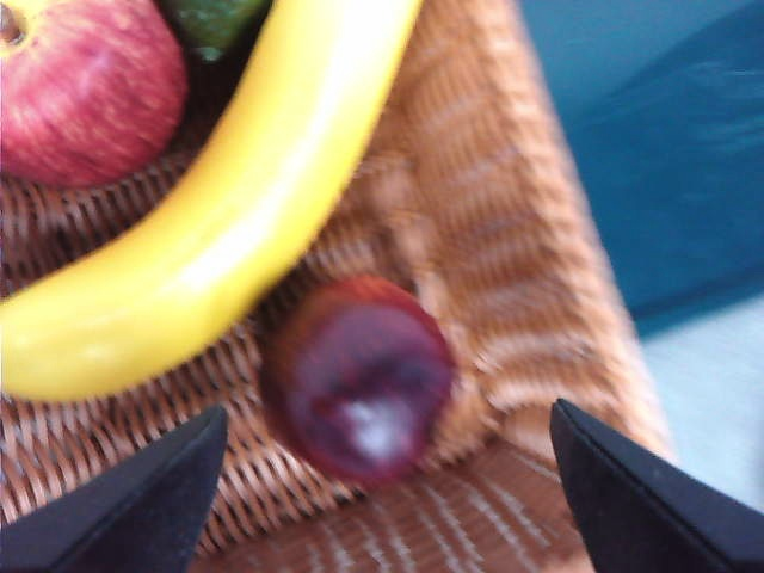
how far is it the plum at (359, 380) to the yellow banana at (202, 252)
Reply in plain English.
About 2.3 in.

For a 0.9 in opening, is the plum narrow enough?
No

